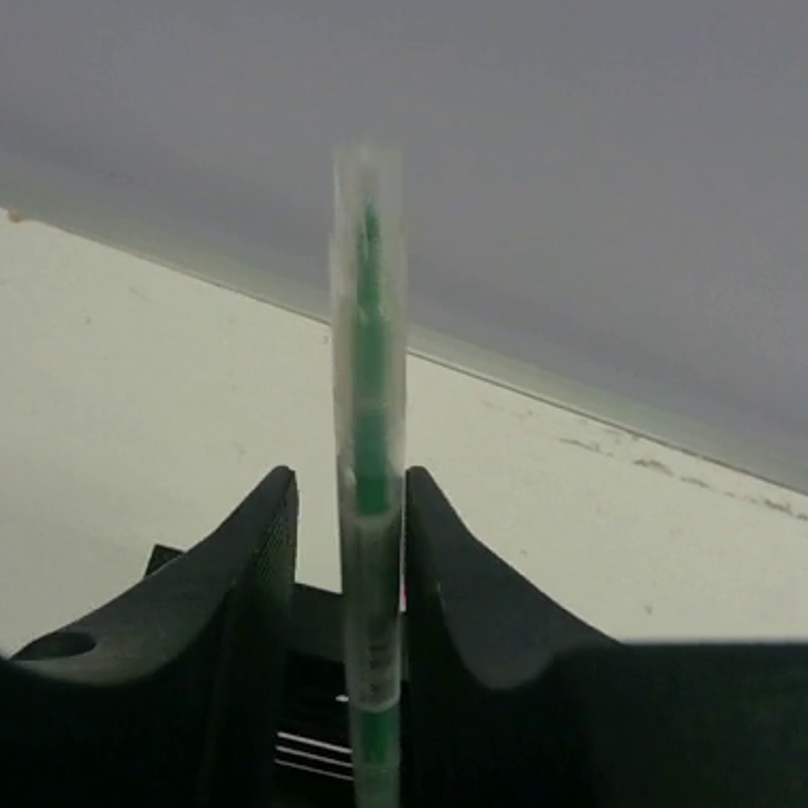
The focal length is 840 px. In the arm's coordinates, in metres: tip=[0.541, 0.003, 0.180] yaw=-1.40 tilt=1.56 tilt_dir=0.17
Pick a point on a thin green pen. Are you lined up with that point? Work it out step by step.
Thin green pen: at (377, 505)
Where the gripper would land if lowered vertically: (202, 789)
Error right in the image: about -0.002 m
Error up in the image: about -0.012 m (measured parallel to the ground, though from here the point appears above the landing spot)
Image right, in the arm's axes = (cos(yaw), sin(yaw)) = (cos(-1.40), sin(-1.40)) = (0.170, -0.985)
Image up, in the arm's axes = (-sin(yaw), cos(yaw)) = (0.985, 0.170)
Move = error right * image right + error up * image up = -0.002 * (0.170, -0.985) + (-0.012) * (0.985, 0.170) = (-0.012, 0.000) m
New position = tip + move = (0.541, 0.003) + (-0.012, 0.000) = (0.529, 0.003) m
Distance to move = sqrt((-0.012)^2 + 0.000^2) = 0.012 m
Lined up (within 0.02 m)? 0.012 < 0.02, so yes
